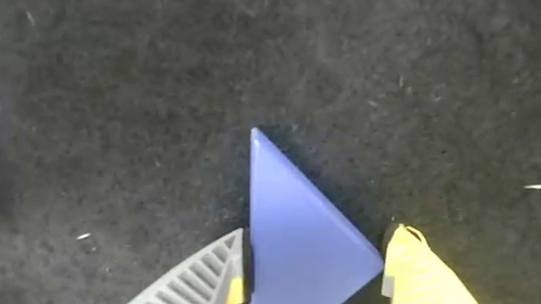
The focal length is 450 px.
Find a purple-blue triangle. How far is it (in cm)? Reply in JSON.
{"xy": [298, 251], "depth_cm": 11.1}
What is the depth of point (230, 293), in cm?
10.6
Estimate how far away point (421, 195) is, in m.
0.11
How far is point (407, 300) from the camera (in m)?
0.10
